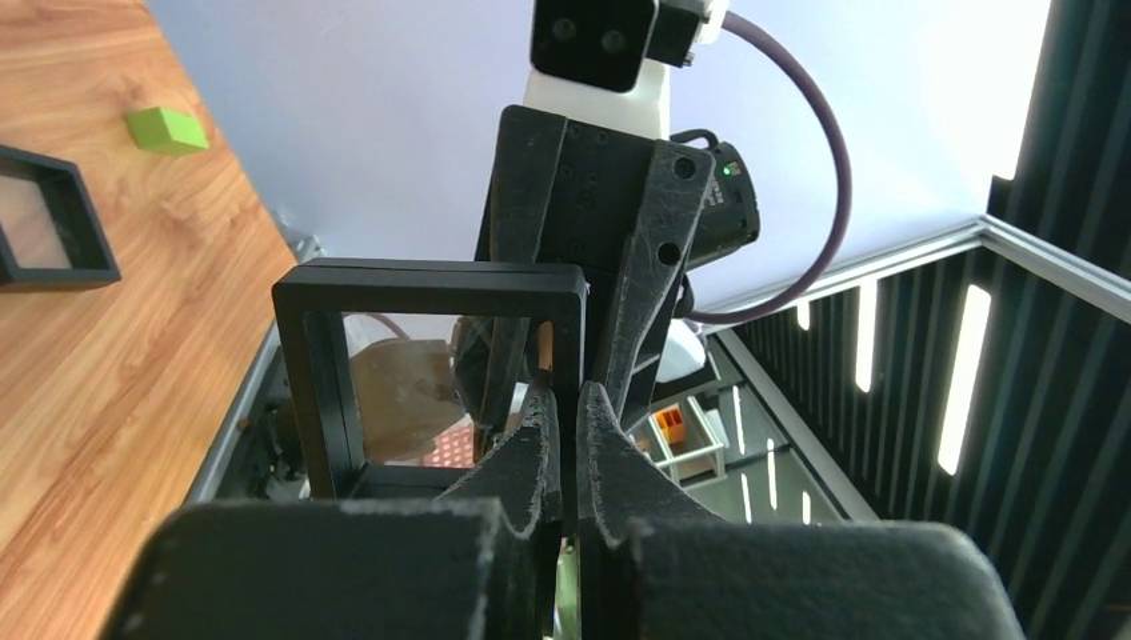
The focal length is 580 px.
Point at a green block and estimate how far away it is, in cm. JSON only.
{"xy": [167, 130], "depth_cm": 41.0}
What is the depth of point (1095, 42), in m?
1.67
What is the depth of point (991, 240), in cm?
85.4
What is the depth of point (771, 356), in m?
4.60
